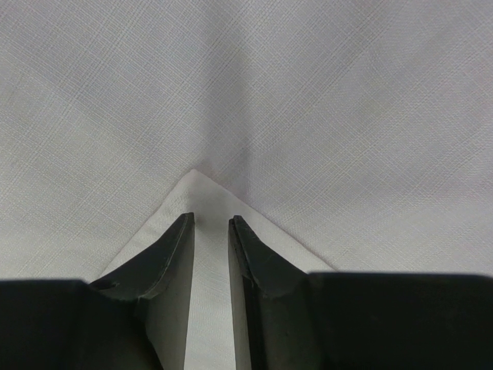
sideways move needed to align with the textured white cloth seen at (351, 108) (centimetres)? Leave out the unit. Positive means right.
6.0
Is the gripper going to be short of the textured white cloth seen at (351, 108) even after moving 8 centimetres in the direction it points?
nope
